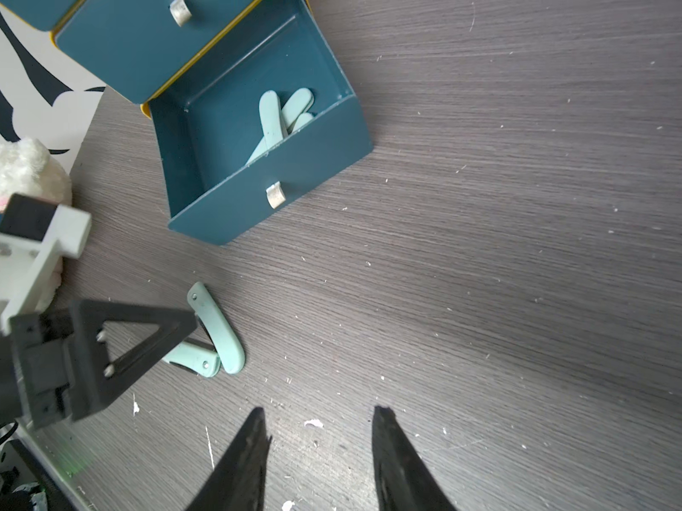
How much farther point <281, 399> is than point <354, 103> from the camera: 3.5cm.
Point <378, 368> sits 22.0cm from the camera.
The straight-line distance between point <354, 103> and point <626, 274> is 20.1cm.
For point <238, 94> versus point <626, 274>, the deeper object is point <238, 94>.
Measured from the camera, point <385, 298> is 23.1cm away.
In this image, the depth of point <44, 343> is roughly 16.5cm.
